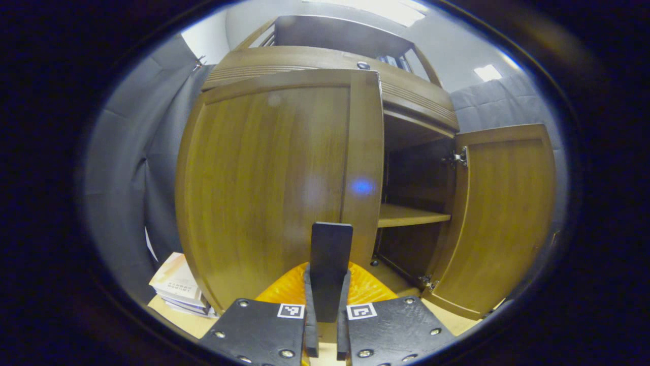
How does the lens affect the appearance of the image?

The image has strong fisheye distortion, with a dark border surrounding a rounded view.

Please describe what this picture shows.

The picture shows a wide-angle view of a brown cabinet with its doors open, with black gripper jaws in the foreground, a stack of books or papers at the lower left, and dark fabric in the background.

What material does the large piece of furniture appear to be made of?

It appears to be made of wood or a wood-look material.

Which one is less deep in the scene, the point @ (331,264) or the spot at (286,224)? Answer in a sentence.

Of the point @ (331,264) and the spot at (286,224), the camera is closer to the point @ (331,264).

